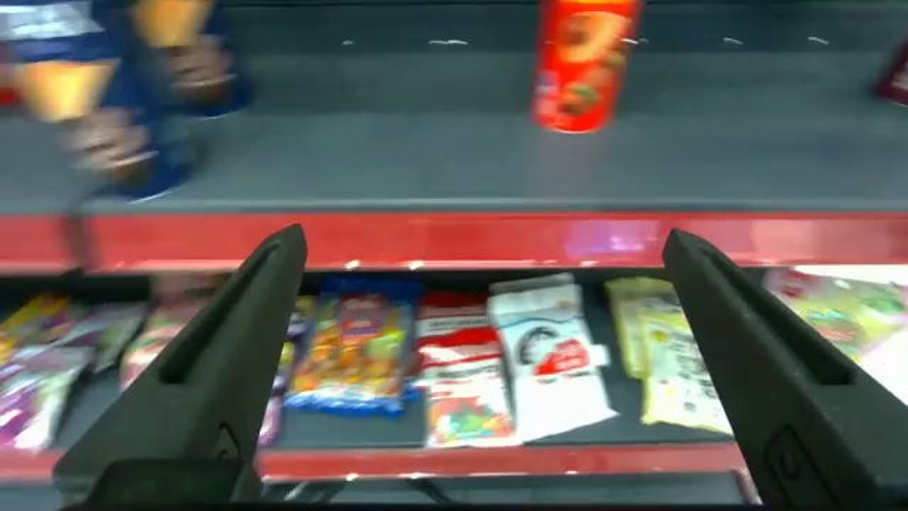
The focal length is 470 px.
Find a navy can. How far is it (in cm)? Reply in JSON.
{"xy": [82, 83], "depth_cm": 28.1}
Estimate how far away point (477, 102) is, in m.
0.447
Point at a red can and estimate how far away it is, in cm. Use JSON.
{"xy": [588, 26], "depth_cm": 34.2}
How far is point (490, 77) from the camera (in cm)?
48.8
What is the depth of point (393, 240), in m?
0.330
